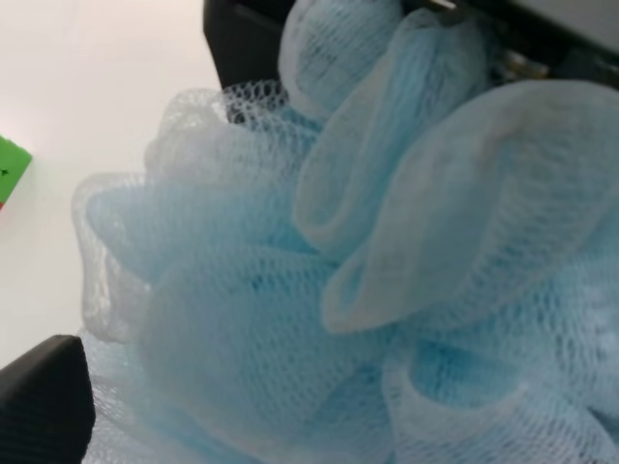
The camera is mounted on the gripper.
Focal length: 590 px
In camera coordinates, the point at 88,130 has a depth of 380 millimeters.
In this photo, of the point at 28,428 and the point at 117,117, the one closer to the camera is the point at 28,428.
As far as I can tell, the point at 129,84 is 389 millimeters from the camera.
